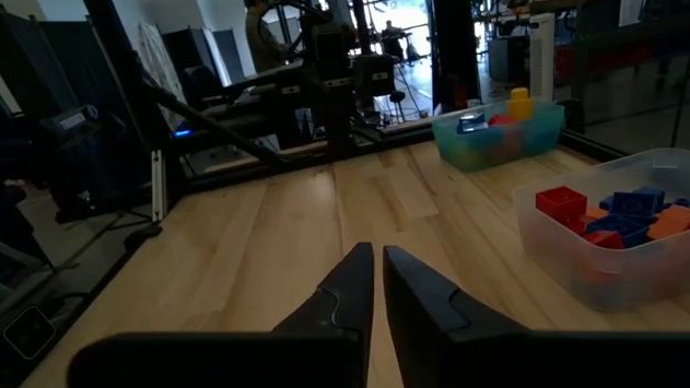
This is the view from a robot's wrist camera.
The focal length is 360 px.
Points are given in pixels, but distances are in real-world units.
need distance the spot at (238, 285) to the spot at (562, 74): 3.24 metres.
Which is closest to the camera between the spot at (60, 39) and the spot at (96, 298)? The spot at (96, 298).
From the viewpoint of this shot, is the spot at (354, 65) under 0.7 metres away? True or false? True.
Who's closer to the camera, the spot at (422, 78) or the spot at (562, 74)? The spot at (562, 74).
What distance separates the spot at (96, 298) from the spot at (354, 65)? 0.49 metres.
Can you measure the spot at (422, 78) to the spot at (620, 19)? 2.08 metres.
